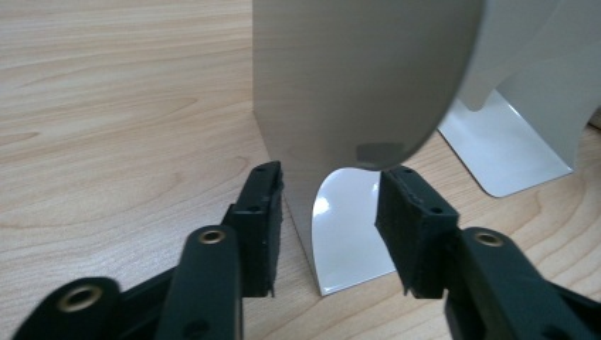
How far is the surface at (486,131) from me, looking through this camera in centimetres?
The surface at (486,131) appears at a camera distance of 24.7 centimetres.
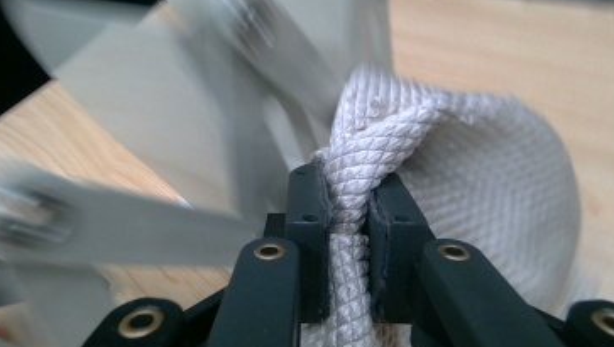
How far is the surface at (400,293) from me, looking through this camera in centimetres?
The surface at (400,293) appears at a camera distance of 7.6 centimetres.
